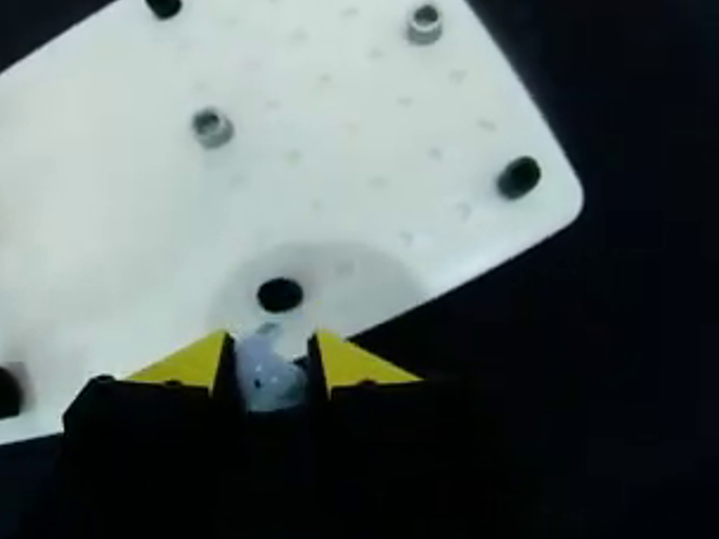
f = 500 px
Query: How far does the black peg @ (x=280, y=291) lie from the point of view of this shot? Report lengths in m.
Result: Maybe 0.147 metres.
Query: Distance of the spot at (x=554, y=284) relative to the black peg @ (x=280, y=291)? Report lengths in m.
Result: That's roughly 0.085 metres.
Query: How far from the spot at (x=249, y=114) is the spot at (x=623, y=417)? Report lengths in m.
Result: The distance is about 0.162 metres.
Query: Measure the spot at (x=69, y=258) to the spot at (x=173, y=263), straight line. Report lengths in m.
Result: Best guess: 0.043 metres.
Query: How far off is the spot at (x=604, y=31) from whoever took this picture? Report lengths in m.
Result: It's 0.154 metres away.
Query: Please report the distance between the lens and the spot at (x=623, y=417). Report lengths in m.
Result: Around 0.146 metres.
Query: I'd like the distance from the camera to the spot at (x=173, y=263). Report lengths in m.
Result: 0.156 metres or so.
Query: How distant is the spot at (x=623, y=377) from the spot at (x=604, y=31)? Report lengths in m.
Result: The distance is about 0.121 metres.
